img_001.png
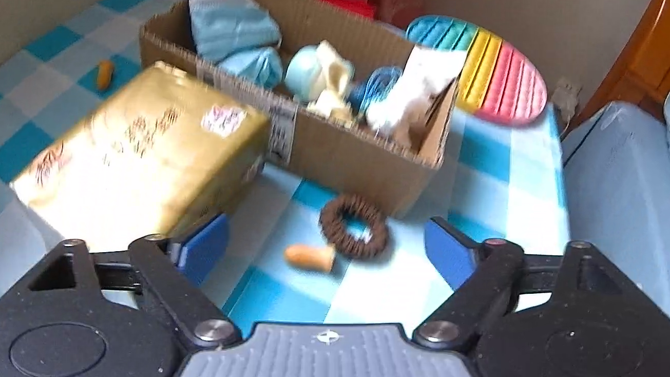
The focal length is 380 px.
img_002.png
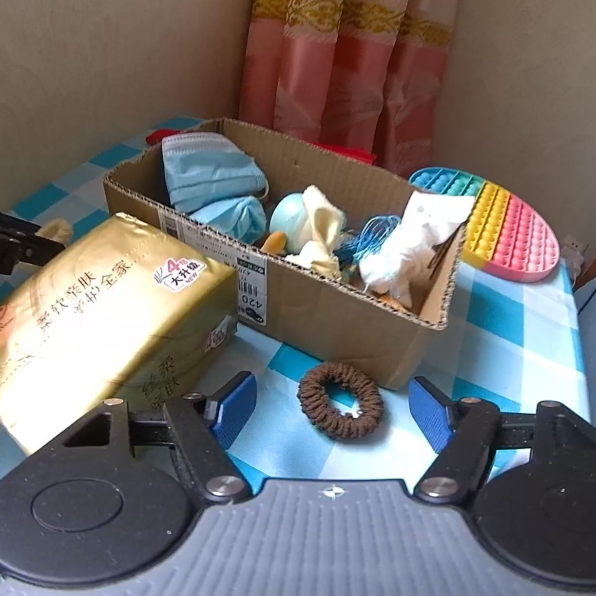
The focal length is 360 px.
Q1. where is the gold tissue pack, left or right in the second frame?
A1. left

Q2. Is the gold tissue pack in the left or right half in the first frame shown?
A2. left

